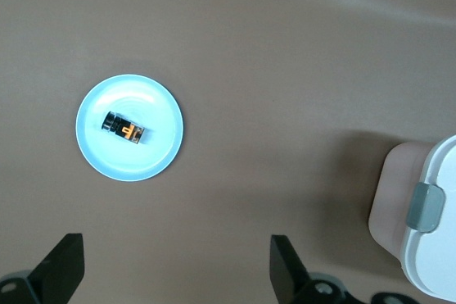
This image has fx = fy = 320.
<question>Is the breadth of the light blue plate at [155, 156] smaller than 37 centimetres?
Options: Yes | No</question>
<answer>Yes</answer>
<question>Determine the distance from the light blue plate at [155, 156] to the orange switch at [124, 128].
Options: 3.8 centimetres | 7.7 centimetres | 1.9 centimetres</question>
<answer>7.7 centimetres</answer>
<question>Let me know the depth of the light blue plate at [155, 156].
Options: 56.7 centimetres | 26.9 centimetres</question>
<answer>56.7 centimetres</answer>
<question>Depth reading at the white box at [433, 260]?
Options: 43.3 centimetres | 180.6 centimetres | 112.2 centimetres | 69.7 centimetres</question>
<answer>43.3 centimetres</answer>
